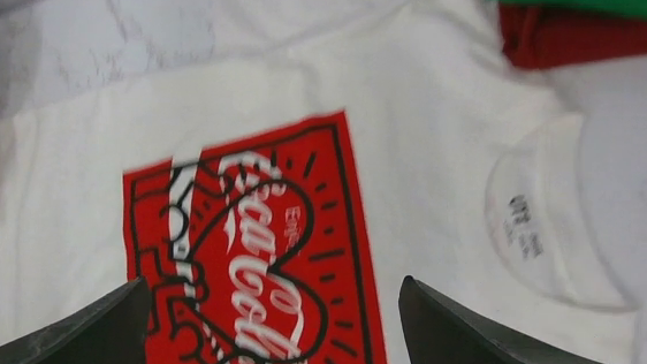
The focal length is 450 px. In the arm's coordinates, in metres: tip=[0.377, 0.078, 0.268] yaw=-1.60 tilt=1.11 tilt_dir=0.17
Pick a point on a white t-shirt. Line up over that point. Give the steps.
White t-shirt: at (397, 112)
Spot straight below the gripper: (386, 308)
Gap right in the picture ~ 0.021 m
Gap up in the picture ~ 0.169 m
Picture right, in the arm's axes = (cos(yaw), sin(yaw)) = (cos(-1.60), sin(-1.60)) = (-0.029, -1.000)
Picture up, in the arm's axes = (-sin(yaw), cos(yaw)) = (1.000, -0.029)
Move = gap right * picture right + gap up * picture up = 0.021 * (-0.029, -1.000) + 0.169 * (1.000, -0.029) = (0.168, -0.026) m
Target = tip + move = (0.377, 0.078) + (0.168, -0.026) = (0.545, 0.052) m
Length of the move = sqrt(0.168**2 + (-0.026)**2) = 0.170 m
Lined up already (within 0.02 m)? 0.170 >= 0.02, so no
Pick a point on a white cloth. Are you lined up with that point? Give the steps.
White cloth: at (423, 83)
Spot straight below the gripper: (386, 308)
Gap right in the picture ~ 0.044 m
Gap up in the picture ~ 0.191 m
Picture right, in the arm's axes = (cos(yaw), sin(yaw)) = (cos(-1.60), sin(-1.60)) = (-0.029, -1.000)
Picture up, in the arm's axes = (-sin(yaw), cos(yaw)) = (1.000, -0.029)
Move = gap right * picture right + gap up * picture up = 0.044 * (-0.029, -1.000) + 0.191 * (1.000, -0.029) = (0.190, -0.050) m
Target = tip + move = (0.377, 0.078) + (0.190, -0.050) = (0.567, 0.028) m
Length of the move = sqrt(0.190**2 + (-0.050)**2) = 0.196 m
Lined up (within 0.02 m)? 0.196 >= 0.02, so no
